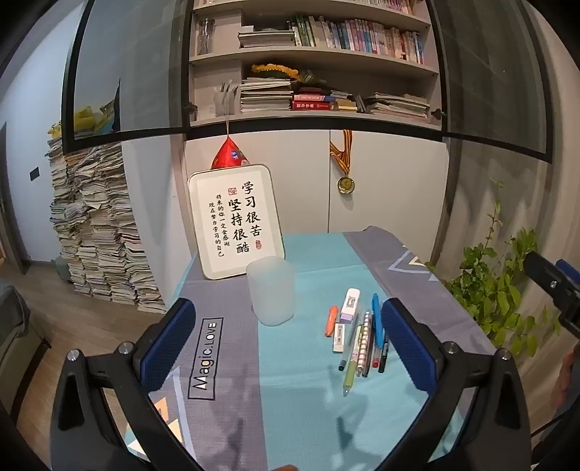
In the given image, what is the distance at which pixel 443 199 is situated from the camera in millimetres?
830

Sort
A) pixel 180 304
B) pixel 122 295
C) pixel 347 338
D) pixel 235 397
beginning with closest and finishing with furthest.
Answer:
1. pixel 180 304
2. pixel 235 397
3. pixel 347 338
4. pixel 122 295

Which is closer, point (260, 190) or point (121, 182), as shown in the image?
point (260, 190)

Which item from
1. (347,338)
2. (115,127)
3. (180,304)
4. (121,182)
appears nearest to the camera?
(180,304)

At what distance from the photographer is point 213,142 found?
2.283 feet

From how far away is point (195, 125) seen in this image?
68.4 cm

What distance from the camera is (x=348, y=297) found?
15.33 inches

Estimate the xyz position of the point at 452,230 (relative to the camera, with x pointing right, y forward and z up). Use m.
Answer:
(0.777, 0.871, 0.026)

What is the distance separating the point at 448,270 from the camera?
91.8 centimetres

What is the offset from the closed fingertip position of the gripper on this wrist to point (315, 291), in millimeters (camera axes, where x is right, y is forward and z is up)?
(48, 306, -77)

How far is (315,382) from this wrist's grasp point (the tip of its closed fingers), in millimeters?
208

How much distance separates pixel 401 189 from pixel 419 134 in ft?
0.83

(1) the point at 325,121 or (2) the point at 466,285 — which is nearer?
(2) the point at 466,285

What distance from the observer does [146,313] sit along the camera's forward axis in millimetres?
1009

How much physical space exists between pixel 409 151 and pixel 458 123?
0.29 meters

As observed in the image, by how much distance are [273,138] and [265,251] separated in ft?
1.38

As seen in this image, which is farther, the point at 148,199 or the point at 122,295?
the point at 122,295

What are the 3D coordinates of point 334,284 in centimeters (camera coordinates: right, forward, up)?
(9.0, 45.3, -10.2)

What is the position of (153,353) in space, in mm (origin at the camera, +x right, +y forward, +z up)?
(-52, 63, -44)

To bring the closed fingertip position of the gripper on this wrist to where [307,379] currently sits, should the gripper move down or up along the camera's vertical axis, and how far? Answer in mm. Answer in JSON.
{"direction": "down", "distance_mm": 161}

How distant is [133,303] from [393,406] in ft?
4.50

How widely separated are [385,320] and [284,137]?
719mm

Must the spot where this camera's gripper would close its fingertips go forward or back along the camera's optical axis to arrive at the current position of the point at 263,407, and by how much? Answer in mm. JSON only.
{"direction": "forward", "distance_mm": 88}

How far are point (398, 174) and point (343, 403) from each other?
2.638 feet

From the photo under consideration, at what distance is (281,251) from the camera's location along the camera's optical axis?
0.52 meters

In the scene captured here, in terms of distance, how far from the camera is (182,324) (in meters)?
0.09

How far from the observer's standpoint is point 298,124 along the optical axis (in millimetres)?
711
